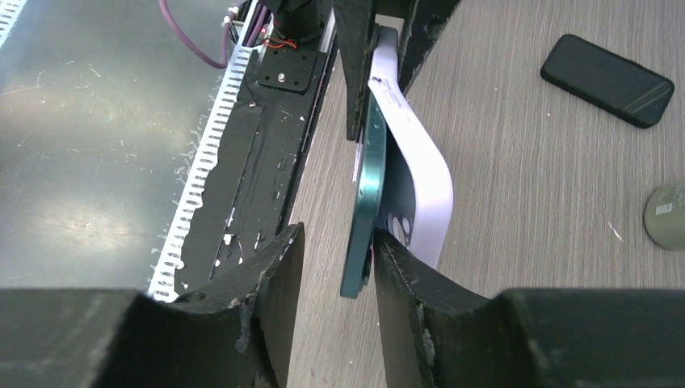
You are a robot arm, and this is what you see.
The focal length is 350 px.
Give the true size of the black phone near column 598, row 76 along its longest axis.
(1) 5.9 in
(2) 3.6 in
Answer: 1
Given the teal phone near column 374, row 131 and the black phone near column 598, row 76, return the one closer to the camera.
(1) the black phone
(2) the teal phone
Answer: 2
